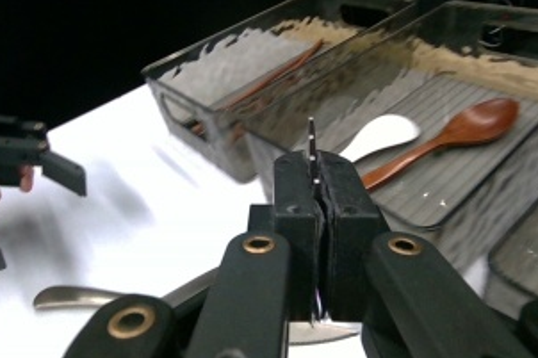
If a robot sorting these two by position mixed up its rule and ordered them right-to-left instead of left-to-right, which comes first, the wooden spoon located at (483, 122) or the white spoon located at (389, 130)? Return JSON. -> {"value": "the wooden spoon"}
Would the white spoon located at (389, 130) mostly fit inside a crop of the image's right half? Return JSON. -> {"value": "yes"}
